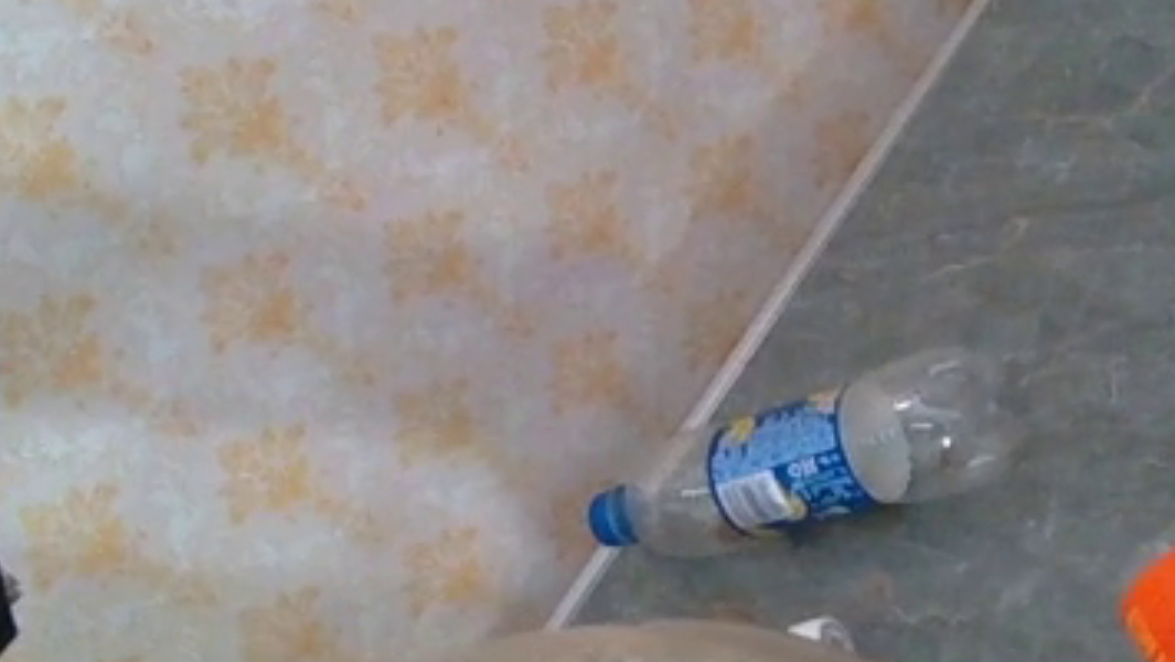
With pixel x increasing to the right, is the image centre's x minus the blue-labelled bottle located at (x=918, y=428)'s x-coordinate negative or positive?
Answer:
negative
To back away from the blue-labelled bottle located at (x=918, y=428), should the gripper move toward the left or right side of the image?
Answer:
left
